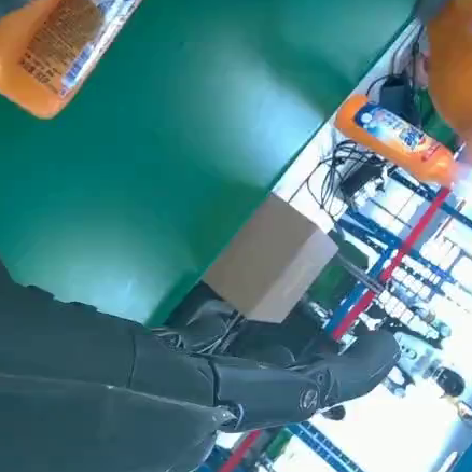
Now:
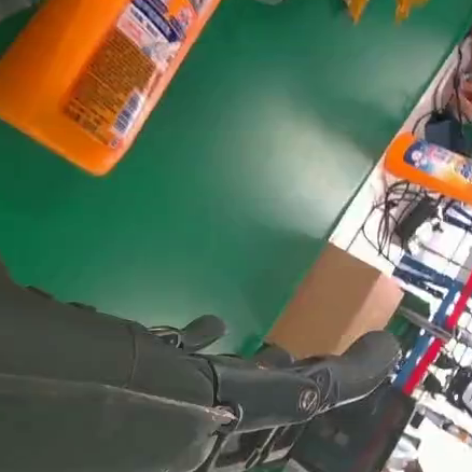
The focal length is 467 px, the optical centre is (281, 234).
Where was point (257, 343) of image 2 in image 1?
[192, 282]
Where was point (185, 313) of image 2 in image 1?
[123, 248]
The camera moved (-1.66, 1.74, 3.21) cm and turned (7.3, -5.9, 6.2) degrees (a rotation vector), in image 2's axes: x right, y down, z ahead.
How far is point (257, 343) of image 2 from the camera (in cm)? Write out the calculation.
Match in image 1: (192, 282)
Lens distortion: small
Without the rotation = (192, 282) rotated by (-7.3, 5.9, -6.2) degrees = (249, 349)
Disparity in x = 249 − 257 = -8 px, too small to triangulate
Depth ≈ 80.9 cm
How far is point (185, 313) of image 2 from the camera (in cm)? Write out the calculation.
Match in image 1: (123, 248)
Lens distortion: small
Without the rotation = (123, 248) rotated by (-7.3, 5.9, -6.2) degrees = (179, 321)
Disparity in y = 321 − 313 = 8 px, too small to triangulate
Depth ≈ 59.6 cm
